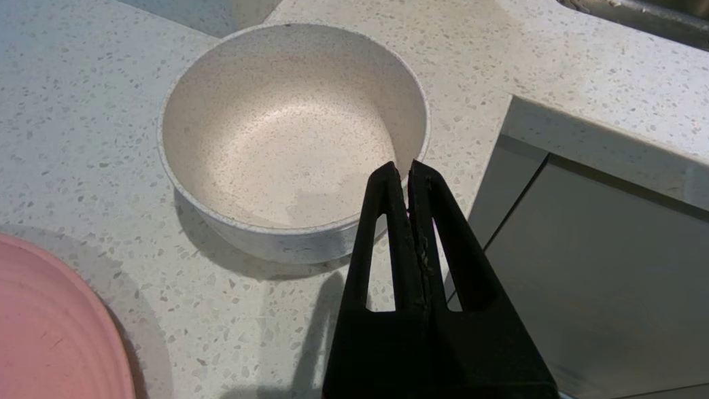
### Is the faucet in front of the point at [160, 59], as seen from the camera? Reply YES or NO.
This photo doesn't show any faucet.

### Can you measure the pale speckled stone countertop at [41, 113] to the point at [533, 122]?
~31.1 centimeters

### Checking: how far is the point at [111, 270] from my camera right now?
~22.0 centimeters

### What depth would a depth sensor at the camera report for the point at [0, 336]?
~19.9 centimeters

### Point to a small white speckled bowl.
[292, 137]

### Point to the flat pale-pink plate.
[13, 338]

